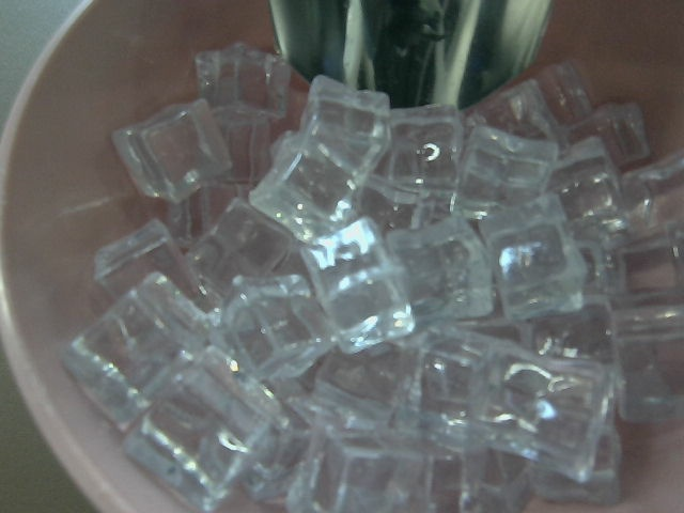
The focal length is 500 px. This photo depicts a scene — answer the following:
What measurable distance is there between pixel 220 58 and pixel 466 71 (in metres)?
0.09

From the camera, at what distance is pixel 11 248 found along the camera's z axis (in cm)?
11.1

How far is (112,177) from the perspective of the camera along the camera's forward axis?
147 millimetres

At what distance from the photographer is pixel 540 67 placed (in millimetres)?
176

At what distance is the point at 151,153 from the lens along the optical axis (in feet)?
0.50

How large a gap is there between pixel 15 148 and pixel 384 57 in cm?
8.8

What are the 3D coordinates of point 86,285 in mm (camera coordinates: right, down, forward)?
(-72, 7, 139)

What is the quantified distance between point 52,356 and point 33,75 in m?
0.07

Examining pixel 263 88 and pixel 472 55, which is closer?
pixel 472 55

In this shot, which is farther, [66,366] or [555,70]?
[555,70]

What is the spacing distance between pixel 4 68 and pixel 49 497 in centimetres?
20.3

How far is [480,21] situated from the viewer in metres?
0.10

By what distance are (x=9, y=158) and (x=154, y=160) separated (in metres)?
0.04

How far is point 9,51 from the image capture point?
9.80 inches

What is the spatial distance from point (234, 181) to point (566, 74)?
12.1 cm

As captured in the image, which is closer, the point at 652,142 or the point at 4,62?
the point at 652,142

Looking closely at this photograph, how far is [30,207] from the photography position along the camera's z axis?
4.69 inches

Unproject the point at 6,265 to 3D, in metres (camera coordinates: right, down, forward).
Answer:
(-0.074, 0.001, 0.109)

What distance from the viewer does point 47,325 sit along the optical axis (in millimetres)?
117

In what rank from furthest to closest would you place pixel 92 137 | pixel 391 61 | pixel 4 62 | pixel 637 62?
pixel 4 62
pixel 637 62
pixel 92 137
pixel 391 61

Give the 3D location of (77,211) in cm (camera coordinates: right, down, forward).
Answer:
(-7.2, -1.3, 13.5)

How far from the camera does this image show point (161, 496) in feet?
0.35

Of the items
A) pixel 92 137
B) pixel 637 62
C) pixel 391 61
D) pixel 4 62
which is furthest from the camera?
pixel 4 62
